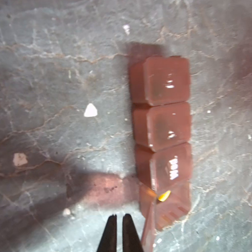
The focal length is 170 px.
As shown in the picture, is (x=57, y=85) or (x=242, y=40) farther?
(x=242, y=40)

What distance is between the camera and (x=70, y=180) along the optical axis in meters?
0.107

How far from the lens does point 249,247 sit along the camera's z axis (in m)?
0.258

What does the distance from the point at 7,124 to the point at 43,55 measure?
0.040m

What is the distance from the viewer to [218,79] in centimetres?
17.9

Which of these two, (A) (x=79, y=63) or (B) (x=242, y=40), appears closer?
(A) (x=79, y=63)

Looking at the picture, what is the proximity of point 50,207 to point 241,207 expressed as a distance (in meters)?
0.248

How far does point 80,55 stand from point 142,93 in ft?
0.146

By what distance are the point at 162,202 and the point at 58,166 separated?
0.078 m

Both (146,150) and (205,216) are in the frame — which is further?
(205,216)

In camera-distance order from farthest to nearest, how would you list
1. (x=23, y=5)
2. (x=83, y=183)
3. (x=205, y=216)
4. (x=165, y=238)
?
1. (x=205, y=216)
2. (x=165, y=238)
3. (x=83, y=183)
4. (x=23, y=5)

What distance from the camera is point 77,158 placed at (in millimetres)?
108

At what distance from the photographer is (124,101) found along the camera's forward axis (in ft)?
0.404

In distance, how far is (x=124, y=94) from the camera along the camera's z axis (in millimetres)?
122

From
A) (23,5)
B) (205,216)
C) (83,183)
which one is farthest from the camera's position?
(205,216)

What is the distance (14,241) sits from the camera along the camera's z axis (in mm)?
93

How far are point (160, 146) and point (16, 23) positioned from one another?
0.106 metres

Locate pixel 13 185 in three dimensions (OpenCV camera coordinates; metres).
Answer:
(-0.063, 0.031, 0.091)

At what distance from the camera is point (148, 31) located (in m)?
0.128

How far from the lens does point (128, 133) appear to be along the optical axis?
127mm

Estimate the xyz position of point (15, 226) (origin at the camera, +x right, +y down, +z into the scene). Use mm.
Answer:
(-63, 54, 93)

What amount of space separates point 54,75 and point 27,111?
2.5 cm

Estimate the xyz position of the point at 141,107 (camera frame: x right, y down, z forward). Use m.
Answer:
(0.010, -0.011, 0.115)
